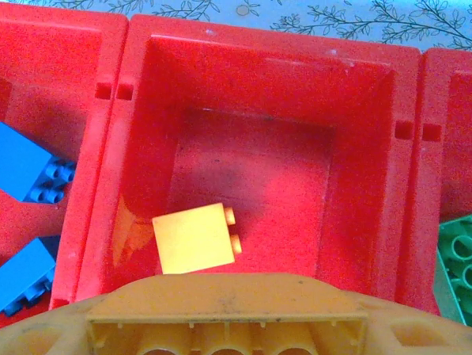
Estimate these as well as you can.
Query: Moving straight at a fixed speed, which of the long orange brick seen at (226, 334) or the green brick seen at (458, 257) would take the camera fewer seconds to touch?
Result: the long orange brick
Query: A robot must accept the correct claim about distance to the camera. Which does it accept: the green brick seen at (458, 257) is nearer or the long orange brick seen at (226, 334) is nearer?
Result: the long orange brick is nearer
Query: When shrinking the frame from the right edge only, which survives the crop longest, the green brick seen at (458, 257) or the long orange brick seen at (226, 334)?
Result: the long orange brick
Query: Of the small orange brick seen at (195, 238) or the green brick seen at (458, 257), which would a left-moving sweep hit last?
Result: the small orange brick
